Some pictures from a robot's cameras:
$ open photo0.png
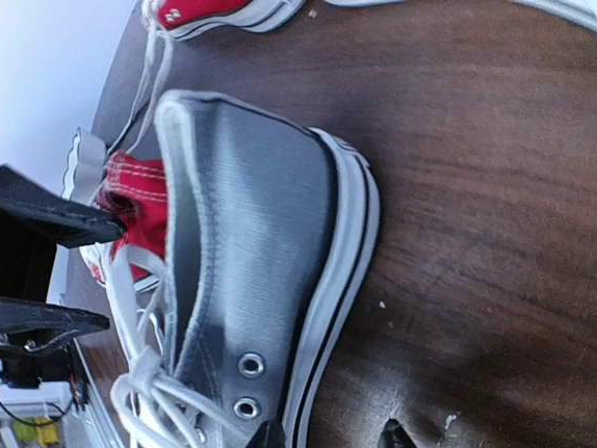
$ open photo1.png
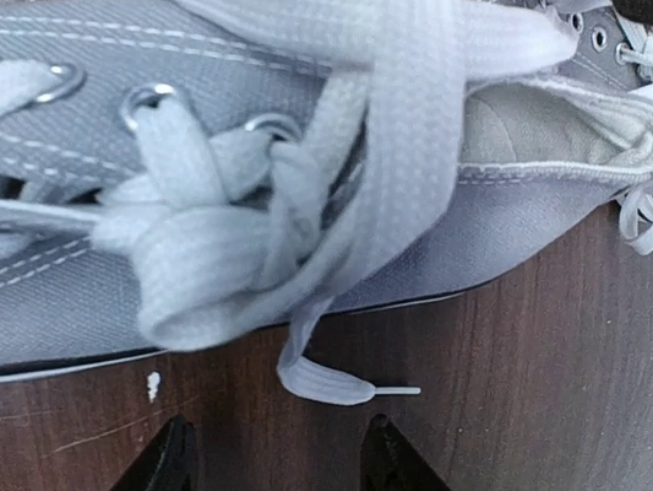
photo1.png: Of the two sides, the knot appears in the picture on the left.
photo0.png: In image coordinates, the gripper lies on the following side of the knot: right.
